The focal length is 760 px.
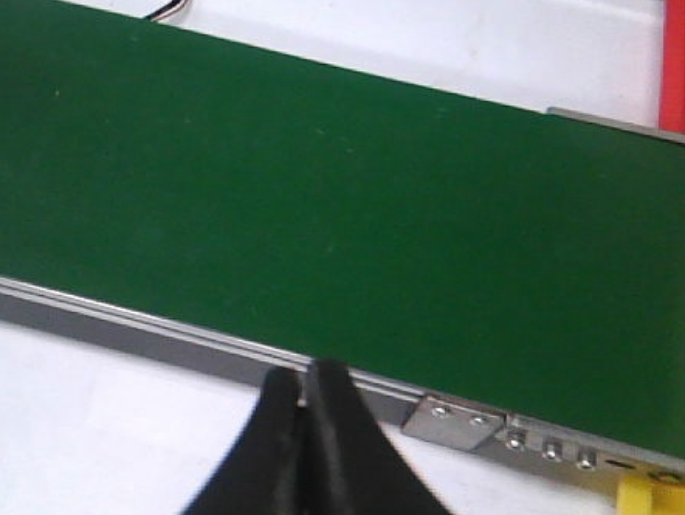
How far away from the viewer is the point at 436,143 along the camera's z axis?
361 millimetres

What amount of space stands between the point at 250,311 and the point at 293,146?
0.272ft

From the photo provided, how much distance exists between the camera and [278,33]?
1.526 ft

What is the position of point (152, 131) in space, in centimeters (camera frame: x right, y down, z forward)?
(-8.8, -5.9, 34.9)

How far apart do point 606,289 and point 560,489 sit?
101 mm

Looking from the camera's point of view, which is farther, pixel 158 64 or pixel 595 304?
pixel 158 64

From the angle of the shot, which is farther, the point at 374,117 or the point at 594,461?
the point at 374,117

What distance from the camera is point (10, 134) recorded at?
342 mm

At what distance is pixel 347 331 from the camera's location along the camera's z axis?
1.051 feet

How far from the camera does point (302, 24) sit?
470mm

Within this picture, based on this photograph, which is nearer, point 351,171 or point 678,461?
point 678,461

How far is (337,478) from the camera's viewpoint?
0.082m

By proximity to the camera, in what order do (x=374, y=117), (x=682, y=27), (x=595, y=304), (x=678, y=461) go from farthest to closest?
(x=682, y=27), (x=374, y=117), (x=595, y=304), (x=678, y=461)

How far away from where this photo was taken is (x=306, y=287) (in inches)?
12.83

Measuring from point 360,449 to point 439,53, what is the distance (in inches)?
16.25

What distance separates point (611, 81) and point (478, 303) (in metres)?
0.216

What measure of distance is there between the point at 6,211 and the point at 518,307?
224 millimetres

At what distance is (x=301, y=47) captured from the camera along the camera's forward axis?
1.516 ft

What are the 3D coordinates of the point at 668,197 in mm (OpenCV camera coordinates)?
(149, -28, 359)

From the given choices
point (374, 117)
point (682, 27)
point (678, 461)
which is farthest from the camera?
point (682, 27)

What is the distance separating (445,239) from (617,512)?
0.138 metres

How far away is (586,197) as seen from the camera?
35.6 centimetres

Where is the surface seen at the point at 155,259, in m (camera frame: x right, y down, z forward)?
(-0.080, 0.001, 0.324)
